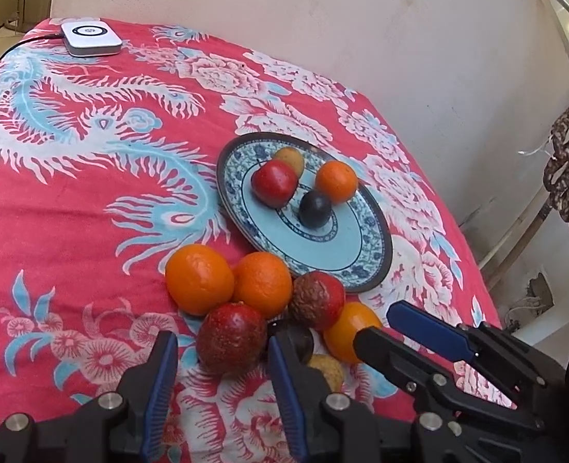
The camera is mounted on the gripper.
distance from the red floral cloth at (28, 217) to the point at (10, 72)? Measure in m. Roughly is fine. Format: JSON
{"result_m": 0.19}
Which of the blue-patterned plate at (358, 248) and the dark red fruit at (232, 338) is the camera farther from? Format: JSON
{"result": "blue-patterned plate"}
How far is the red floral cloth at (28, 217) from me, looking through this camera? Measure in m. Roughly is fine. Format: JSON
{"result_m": 0.13}
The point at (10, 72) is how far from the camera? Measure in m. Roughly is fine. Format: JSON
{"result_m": 0.18}
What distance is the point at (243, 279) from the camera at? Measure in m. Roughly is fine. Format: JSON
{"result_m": 0.15}
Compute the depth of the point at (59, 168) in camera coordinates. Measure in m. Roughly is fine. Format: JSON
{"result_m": 0.16}
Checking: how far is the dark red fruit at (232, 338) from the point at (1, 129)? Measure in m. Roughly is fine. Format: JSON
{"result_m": 0.21}
